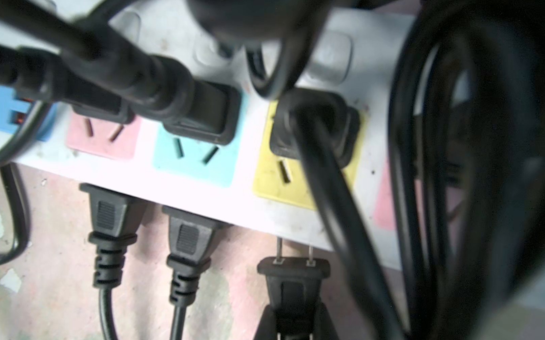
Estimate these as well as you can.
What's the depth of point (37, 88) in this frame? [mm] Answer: 72 millimetres
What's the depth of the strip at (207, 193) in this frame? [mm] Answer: 90 millimetres
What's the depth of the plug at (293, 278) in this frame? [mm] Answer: 81 millimetres
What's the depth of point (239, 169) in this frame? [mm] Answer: 88 millimetres
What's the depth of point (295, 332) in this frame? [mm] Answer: 82 millimetres
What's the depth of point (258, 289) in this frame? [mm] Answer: 110 millimetres
